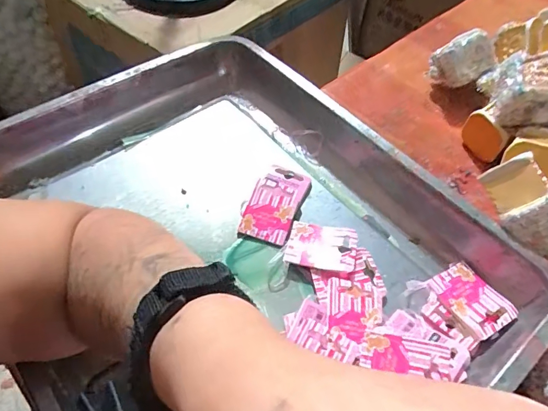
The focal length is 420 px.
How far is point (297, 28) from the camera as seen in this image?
1.14 metres

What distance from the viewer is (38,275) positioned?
0.24 metres

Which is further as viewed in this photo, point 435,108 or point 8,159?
point 435,108

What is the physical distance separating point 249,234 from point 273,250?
1.09 inches

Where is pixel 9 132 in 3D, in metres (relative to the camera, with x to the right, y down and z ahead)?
(-0.252, -0.070, 0.399)

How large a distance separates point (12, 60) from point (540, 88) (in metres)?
1.39

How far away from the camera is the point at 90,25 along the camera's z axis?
38.68 inches

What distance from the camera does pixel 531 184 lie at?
1.109ft

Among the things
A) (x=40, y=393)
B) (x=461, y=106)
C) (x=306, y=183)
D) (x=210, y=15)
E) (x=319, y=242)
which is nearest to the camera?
(x=40, y=393)

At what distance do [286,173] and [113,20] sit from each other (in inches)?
29.16

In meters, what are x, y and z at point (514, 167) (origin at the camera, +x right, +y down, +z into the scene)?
(0.199, -0.032, 0.346)

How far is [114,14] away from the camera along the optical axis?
0.93 m

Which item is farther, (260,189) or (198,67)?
(198,67)

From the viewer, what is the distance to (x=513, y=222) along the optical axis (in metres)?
0.34

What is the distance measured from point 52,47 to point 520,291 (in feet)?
4.36

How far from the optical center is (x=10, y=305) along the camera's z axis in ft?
0.72

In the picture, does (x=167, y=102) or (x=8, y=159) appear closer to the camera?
(x=8, y=159)

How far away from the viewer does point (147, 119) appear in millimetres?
462

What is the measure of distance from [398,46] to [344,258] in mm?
387

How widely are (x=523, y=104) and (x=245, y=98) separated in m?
0.29

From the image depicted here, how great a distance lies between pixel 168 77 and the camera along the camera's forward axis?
18.47 inches

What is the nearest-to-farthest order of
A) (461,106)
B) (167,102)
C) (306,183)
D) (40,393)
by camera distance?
(40,393), (306,183), (167,102), (461,106)

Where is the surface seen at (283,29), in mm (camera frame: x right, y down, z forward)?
(25, -459, 1091)
